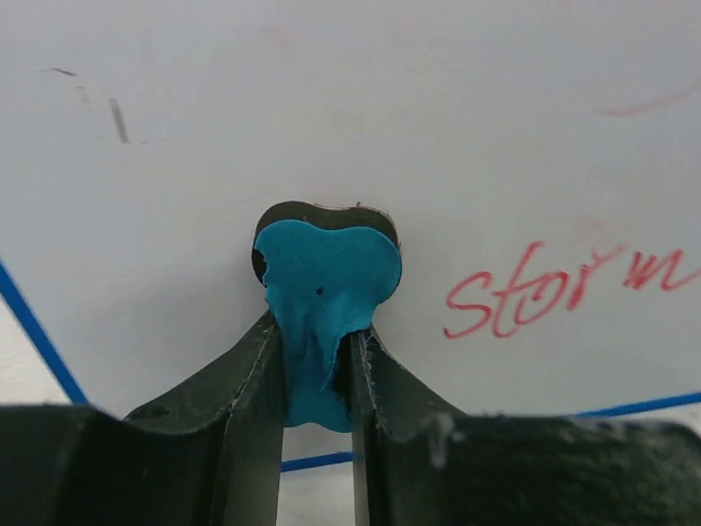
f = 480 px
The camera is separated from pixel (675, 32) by 12.0 cm.
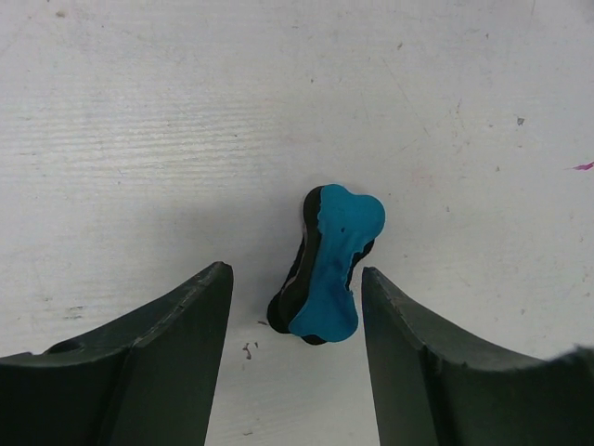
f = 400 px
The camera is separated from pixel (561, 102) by 23.5 cm.
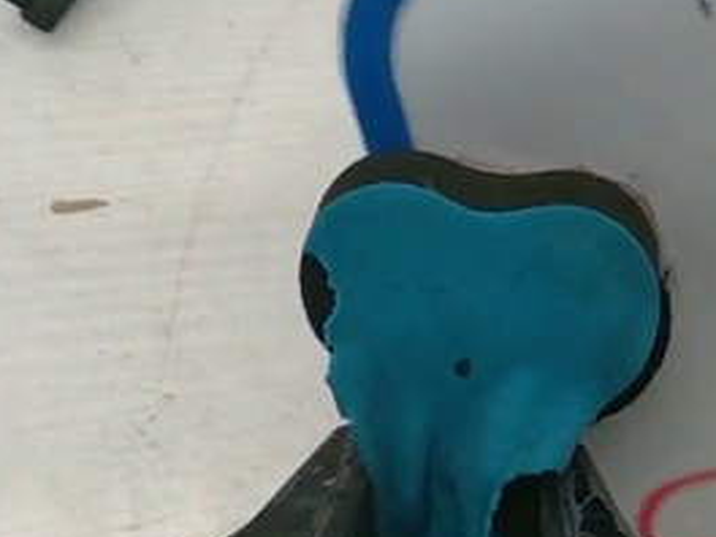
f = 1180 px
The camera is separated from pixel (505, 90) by 12.7 cm.
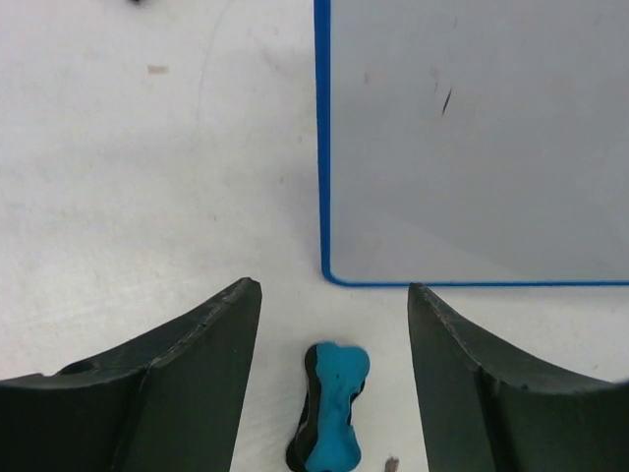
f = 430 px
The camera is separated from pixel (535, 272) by 26.8 cm.
